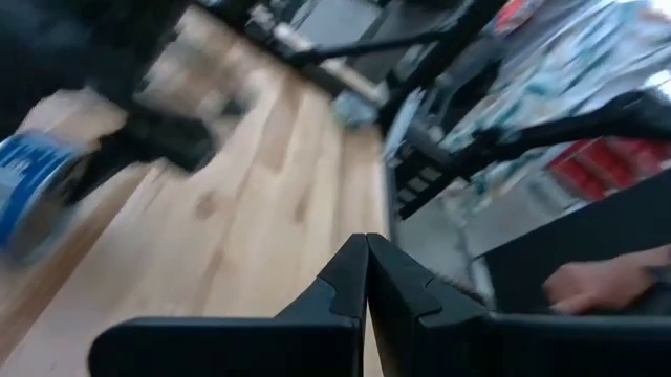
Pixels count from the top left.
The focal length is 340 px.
Depth comparison of pixel [610, 214] and pixel [424, 139]: the farther is pixel [610, 214].
In this image, the depth of pixel [312, 189] is roughly 472 mm.
The z-distance from the camera to pixel [546, 204] is 3340 mm.
Pixel [441, 296] appears at a camera distance of 65 mm.
The depth at pixel [480, 213] is 2734 mm.
The vector from pixel [546, 204] to pixel [441, 296] has a length of 3867 mm.
